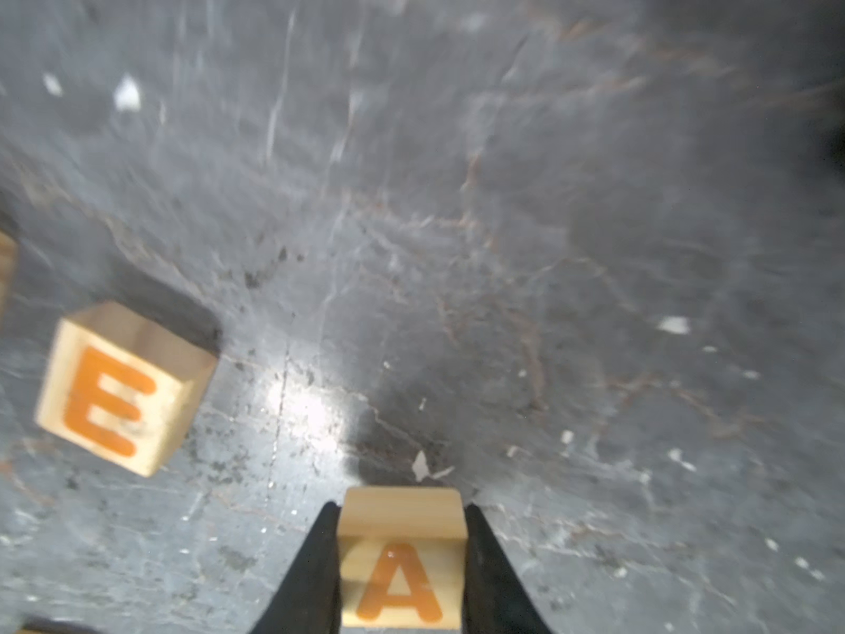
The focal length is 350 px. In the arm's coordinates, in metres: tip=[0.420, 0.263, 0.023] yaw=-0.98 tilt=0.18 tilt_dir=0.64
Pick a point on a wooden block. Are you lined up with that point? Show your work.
Wooden block: at (403, 531)
Going straight down, the gripper lands at: (409, 519)
Gap right in the picture ≈ -0.002 m
Gap up in the picture ≈ 0.008 m, after correcting for the viewing angle (in raw pixels, the point is below the landing spot)
Picture right, in the arm's axes = (cos(yaw), sin(yaw)) = (cos(-0.98), sin(-0.98)) = (0.557, -0.830)
Picture up, in the arm's axes = (-sin(yaw), cos(yaw)) = (0.830, 0.557)
Move = gap right * picture right + gap up * picture up = -0.002 * (0.557, -0.830) + 0.008 * (0.830, 0.557) = (0.006, 0.006) m
New position = tip + move = (0.420, 0.263) + (0.006, 0.006) = (0.426, 0.269) m
Length of the move = sqrt(0.006^2 + 0.006^2) = 0.008 m
Lined up (within 0.02 m)? 0.008 < 0.02, so yes
